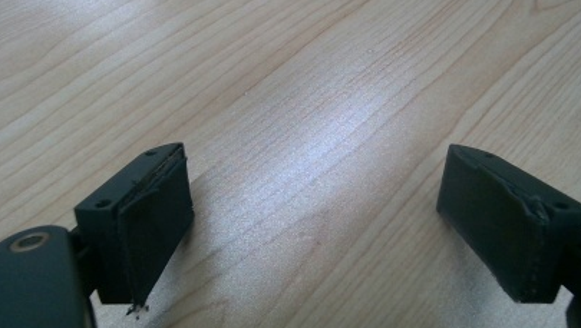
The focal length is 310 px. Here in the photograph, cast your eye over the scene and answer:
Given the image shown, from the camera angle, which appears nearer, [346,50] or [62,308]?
[62,308]

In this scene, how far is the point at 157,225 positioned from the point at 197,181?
3.3cm

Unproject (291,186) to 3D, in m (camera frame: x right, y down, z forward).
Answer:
(0.001, 0.008, 0.105)

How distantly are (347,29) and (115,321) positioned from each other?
0.14 m

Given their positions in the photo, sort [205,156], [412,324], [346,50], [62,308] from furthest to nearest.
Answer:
[346,50]
[205,156]
[412,324]
[62,308]

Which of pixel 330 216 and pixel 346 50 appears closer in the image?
pixel 330 216

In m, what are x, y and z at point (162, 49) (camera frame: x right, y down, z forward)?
(-0.053, -0.048, 0.130)

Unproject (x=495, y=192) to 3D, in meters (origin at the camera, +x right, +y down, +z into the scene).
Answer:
(0.047, 0.007, 0.070)

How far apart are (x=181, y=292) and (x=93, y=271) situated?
0.107ft

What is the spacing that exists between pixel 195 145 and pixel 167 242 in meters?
0.04

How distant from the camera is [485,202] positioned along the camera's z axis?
7.3cm

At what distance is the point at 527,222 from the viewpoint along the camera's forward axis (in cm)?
6.2

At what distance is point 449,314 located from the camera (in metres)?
0.09

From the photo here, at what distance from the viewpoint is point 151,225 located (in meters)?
0.07

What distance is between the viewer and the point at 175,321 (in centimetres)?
8.8

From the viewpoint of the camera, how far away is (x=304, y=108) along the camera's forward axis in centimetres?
11.8

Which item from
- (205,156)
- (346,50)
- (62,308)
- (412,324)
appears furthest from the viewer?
(346,50)

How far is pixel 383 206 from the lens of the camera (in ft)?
0.34

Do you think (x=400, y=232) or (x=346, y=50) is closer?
(x=400, y=232)

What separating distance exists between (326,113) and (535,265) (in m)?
0.08

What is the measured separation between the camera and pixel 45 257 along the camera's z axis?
5.7 cm

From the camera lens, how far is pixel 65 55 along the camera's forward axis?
12.8 cm
